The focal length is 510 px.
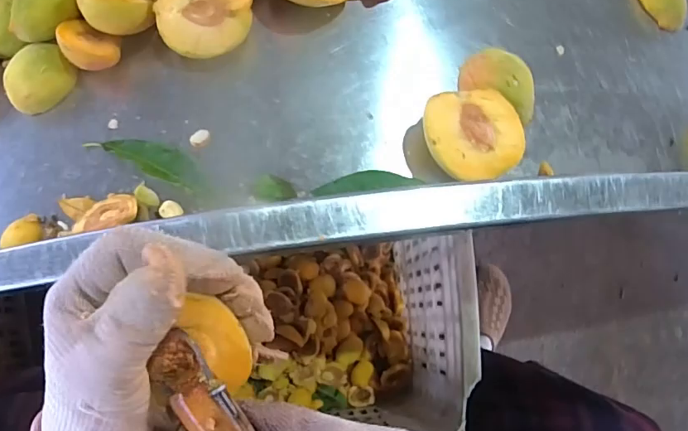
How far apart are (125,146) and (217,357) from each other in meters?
0.19

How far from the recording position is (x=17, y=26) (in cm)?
29.5

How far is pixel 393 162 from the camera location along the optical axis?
340mm

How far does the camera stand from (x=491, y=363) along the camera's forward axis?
0.52 meters

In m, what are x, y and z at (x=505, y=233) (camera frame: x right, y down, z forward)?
(0.250, 0.019, 0.754)

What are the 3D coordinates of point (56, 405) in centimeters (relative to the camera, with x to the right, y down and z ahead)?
(-11.2, 7.4, 16.6)

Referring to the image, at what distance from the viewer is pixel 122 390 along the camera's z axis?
16.5cm

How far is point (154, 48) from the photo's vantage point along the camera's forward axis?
0.35 m

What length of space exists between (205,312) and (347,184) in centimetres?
16.0

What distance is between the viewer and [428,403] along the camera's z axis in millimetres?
541

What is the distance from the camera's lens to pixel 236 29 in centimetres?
32.6

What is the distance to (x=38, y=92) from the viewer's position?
1.016 ft

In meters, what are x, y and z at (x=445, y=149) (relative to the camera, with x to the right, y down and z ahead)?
(0.064, -0.042, 0.313)

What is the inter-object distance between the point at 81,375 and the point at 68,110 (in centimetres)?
24.1

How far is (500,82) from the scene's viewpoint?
1.096 ft
